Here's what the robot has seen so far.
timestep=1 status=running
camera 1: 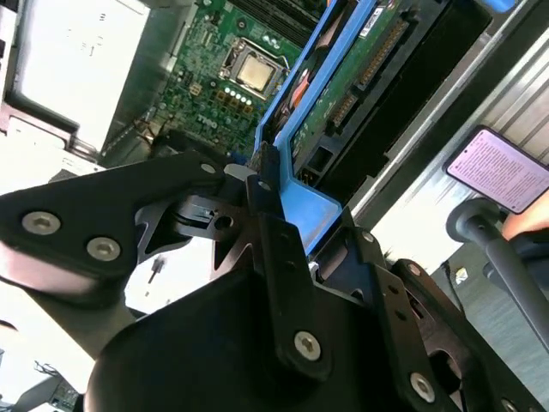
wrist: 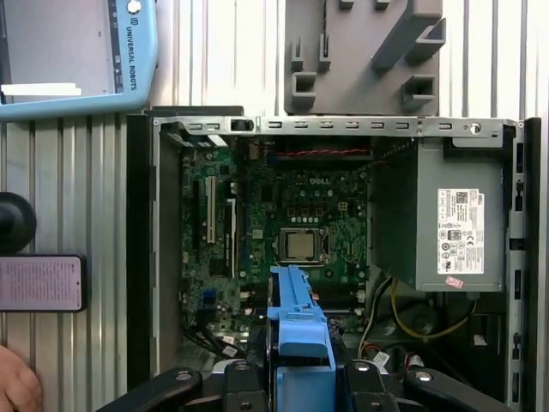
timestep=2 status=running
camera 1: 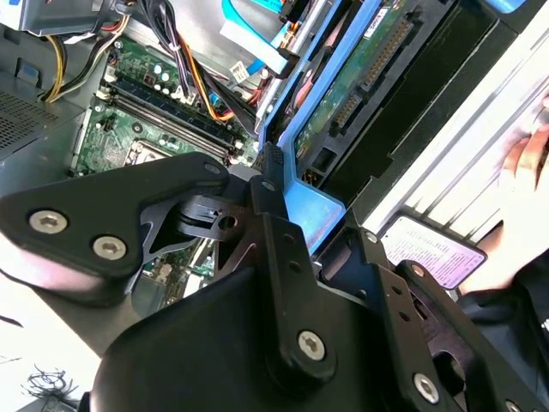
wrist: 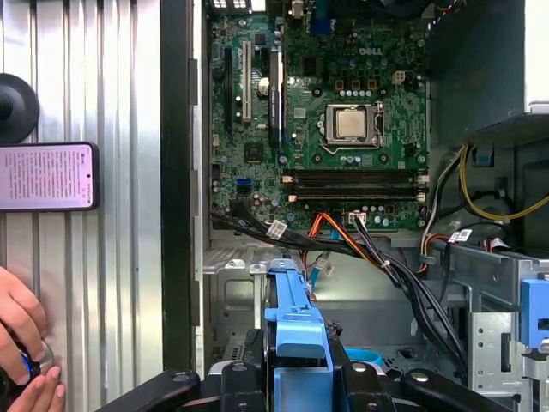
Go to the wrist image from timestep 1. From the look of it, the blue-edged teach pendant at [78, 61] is 43.1 centimetres from the camera.
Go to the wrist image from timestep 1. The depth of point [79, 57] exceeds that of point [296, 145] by 12.5 centimetres.
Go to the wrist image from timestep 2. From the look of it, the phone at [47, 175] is 39.0 centimetres from the camera.
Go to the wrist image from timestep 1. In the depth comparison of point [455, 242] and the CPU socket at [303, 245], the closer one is point [455, 242].
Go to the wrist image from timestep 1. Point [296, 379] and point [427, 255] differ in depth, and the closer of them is point [296, 379].
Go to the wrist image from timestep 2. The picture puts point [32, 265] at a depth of 40.4 centimetres.
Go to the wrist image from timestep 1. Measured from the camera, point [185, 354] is 42.8 centimetres away.
